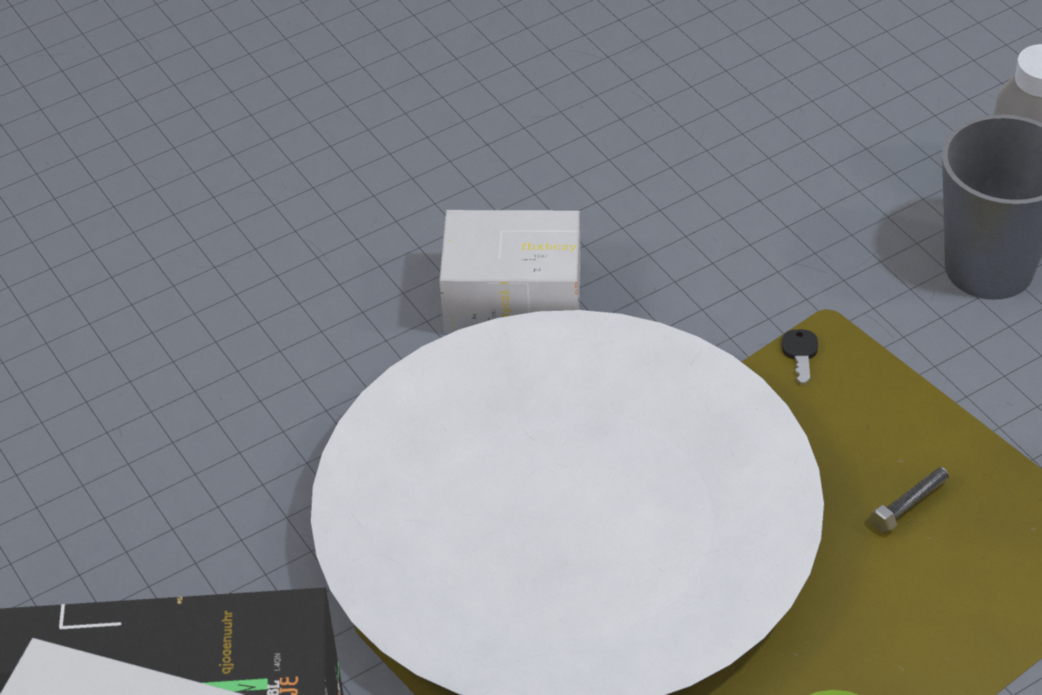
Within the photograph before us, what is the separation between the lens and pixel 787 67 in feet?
4.489

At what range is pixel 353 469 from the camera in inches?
44.72

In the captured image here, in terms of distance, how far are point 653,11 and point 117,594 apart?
0.536 meters

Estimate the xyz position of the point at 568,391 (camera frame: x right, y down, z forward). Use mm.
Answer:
(26, 24, 1181)

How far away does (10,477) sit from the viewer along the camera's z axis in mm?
1163

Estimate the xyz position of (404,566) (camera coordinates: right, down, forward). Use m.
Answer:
(-0.059, 0.109, 1.104)

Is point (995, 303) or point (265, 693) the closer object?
point (265, 693)

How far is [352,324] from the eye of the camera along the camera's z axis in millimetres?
1231

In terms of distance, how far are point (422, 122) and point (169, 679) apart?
0.508 meters

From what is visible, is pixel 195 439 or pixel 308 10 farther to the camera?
pixel 308 10

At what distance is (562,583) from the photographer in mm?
1099

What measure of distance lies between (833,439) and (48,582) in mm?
413

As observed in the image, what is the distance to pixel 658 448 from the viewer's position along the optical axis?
3.794 feet

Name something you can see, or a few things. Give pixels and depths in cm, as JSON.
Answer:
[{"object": "plate", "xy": [566, 508], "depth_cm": 113.1}, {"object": "bolt", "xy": [907, 500], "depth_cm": 112.1}]

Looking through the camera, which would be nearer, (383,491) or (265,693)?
(265,693)

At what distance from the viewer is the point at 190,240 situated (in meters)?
1.281

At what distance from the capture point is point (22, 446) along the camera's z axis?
1.178 meters
